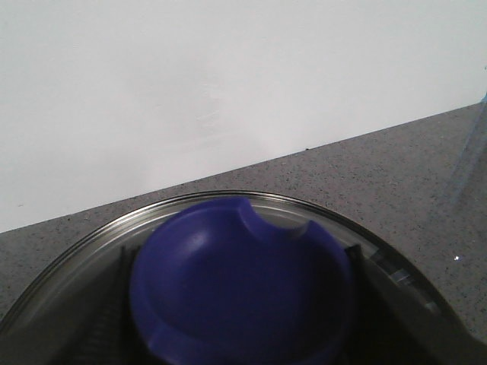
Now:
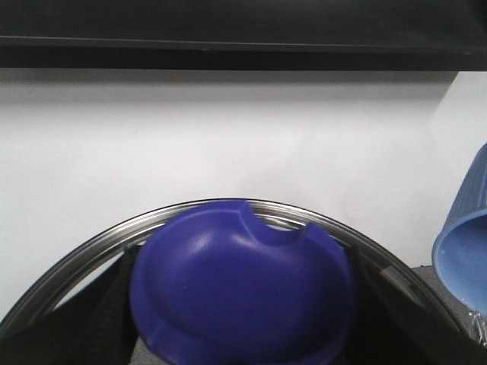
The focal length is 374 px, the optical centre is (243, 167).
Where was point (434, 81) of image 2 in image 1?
out of view
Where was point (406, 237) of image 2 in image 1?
[286, 116]
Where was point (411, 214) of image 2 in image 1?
[288, 86]
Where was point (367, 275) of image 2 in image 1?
on the gripper
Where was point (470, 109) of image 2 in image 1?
out of view
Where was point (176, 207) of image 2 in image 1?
moved
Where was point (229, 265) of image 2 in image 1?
moved
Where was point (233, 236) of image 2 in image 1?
moved
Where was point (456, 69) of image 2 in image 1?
out of view
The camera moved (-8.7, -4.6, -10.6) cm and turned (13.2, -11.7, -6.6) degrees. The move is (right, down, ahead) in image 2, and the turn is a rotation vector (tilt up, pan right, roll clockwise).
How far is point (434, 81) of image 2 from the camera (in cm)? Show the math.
Match in image 1: out of view, so can't triangulate
Depth ≈ 43.1 cm
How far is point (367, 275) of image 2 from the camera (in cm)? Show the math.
Match in image 1: it moves with the camera, so can't triangulate
Depth ≈ 9.2 cm
